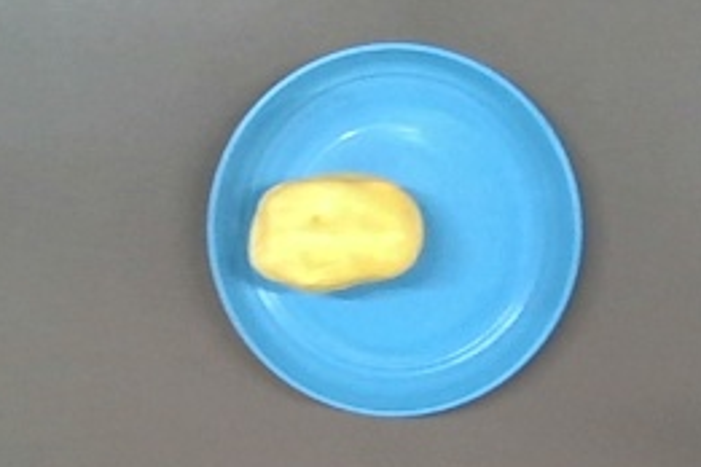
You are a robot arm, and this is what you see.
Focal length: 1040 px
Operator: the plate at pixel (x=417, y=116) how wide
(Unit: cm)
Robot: 20.2 cm.
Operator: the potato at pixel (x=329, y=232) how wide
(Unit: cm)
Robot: 5.7 cm.
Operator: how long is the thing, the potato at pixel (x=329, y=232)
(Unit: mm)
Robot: 89 mm.
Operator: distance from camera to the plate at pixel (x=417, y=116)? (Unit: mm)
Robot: 562 mm.
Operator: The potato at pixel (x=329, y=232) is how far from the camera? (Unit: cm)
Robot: 52.6 cm.
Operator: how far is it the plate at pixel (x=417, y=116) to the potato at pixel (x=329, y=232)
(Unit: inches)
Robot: 3.5 in.
